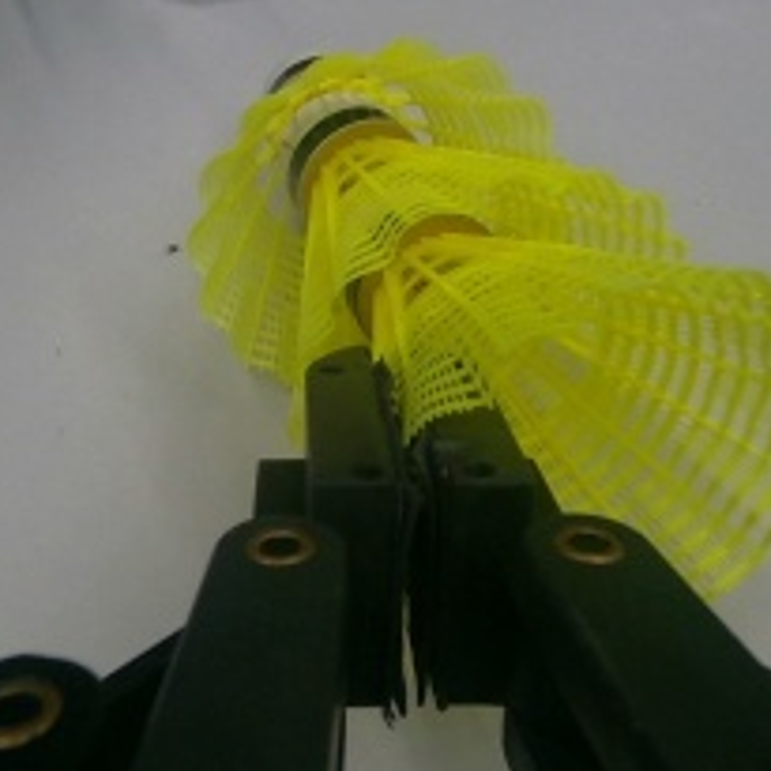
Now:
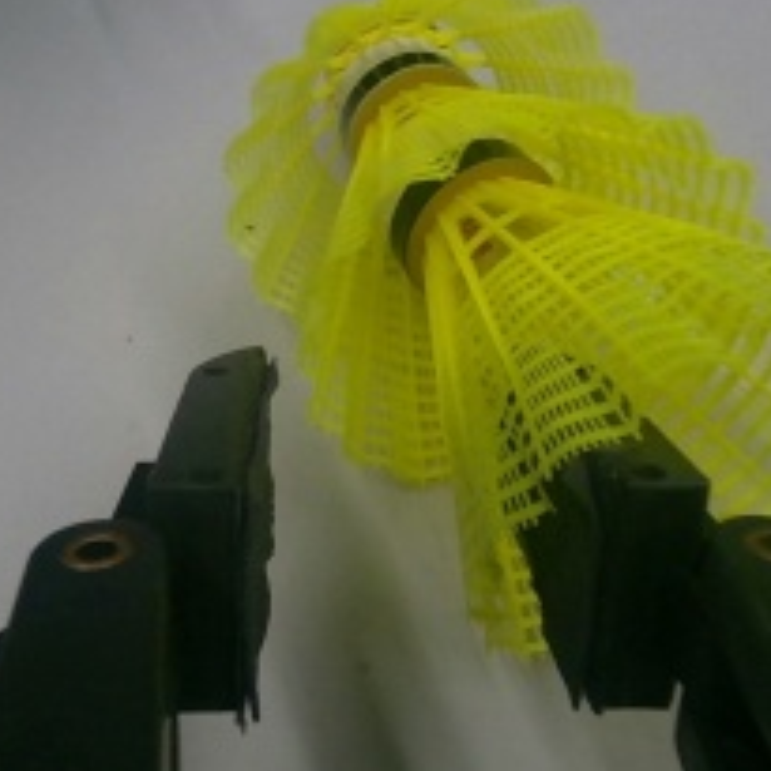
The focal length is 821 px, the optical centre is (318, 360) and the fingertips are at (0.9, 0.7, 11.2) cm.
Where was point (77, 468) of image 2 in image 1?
[13, 473]
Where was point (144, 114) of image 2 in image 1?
[78, 139]
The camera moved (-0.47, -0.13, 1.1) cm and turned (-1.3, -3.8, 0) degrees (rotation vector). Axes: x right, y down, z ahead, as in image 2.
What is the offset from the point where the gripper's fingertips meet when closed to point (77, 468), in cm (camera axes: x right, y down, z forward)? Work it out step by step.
In image 1: (13, 473)
Lens distortion: small
With the camera's turn undone = (13, 473) rotated by (1.3, 3.8, 0) degrees = (74, 452)
Shift in y = 452 - 468 = -16 px
Pixels from centre = 452 - 360 = 92 px
Depth = (focal length * move down - pixels from centre * move ahead) / shift = (821 * (-0.13) - 92 * 1.1) / (-16) = (-106.73 - 101.2) / (-16) = -207.93 / (-16) = 13.0 cm
Right of the camera = (x - centre x) * depth / focal length = (77 - 318) * 13.0 / 821 = -3.8 cm
Down from the camera = (y - centre y) * depth / focal length = (468 - 360) * 13.0 / 821 = 1.7 cm
Offset = (right, down, depth) - fingertips = (-3.8, 1.7, 13.0) - (0.9, 0.7, 11.2) = (-4.7, 1.0, 1.8) cm
Between the fingers? maybe
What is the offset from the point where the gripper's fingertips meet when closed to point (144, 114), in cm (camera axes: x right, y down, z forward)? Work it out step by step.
In image 1: (78, 139)
Lens distortion: small
With the camera's turn undone = (78, 139) rotated by (1.3, 3.8, 0) degrees = (135, 123)
Shift in x = 135 - 144 = -9 px, too small to triangulate
Depth: about 19.1 cm
Right of the camera = (x - centre x) * depth / focal length = (144 - 318) * 19.1 / 821 = -4.0 cm
Down from the camera = (y - centre y) * depth / focal length = (114 - 360) * 19.1 / 821 = -5.7 cm
Offset = (right, down, depth) - fingertips = (-4.0, -5.7, 19.1) - (0.9, 0.7, 11.2) = (-4.9, -6.4, 7.9) cm
Between the fingers? no
